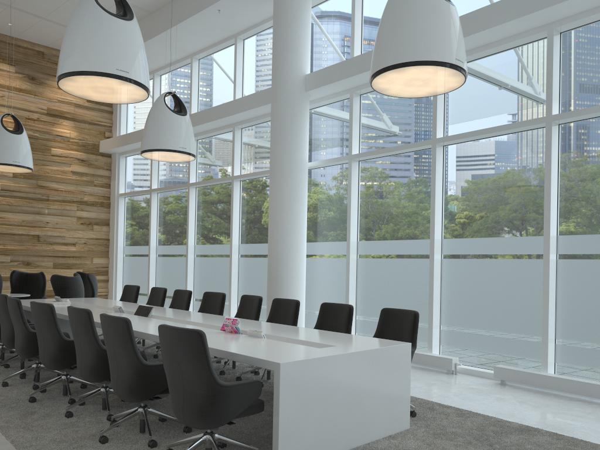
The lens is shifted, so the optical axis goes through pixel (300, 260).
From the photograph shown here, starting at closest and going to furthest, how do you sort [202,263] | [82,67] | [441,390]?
[82,67] < [441,390] < [202,263]

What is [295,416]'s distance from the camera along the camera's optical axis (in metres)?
3.49

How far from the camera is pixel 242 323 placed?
5.65 m

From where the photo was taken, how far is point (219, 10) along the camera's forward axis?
977 centimetres

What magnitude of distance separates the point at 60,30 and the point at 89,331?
1034 centimetres

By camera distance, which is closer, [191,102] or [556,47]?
[556,47]

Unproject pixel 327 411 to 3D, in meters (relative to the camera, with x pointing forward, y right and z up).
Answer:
(3.70, 0.19, -1.07)

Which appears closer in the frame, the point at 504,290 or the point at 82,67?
the point at 82,67

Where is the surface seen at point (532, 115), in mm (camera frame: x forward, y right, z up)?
(6409, 2866, 1792)

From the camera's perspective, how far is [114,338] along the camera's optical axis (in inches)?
153

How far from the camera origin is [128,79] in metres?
4.93

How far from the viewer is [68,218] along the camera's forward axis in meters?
13.3

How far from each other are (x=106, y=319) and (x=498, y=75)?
5.70 metres

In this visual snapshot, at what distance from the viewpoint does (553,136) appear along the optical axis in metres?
6.08

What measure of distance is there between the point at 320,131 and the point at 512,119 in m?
3.53

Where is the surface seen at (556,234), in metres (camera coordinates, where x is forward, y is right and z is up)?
(6.15, 3.04, 0.31)

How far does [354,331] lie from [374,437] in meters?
4.44

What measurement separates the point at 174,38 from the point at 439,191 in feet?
23.1

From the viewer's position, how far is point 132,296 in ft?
29.7

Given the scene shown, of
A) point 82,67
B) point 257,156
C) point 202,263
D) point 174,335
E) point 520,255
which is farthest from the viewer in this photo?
point 202,263

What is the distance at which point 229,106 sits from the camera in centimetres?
1023

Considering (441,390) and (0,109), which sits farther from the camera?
(0,109)

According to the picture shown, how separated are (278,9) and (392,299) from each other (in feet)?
17.0
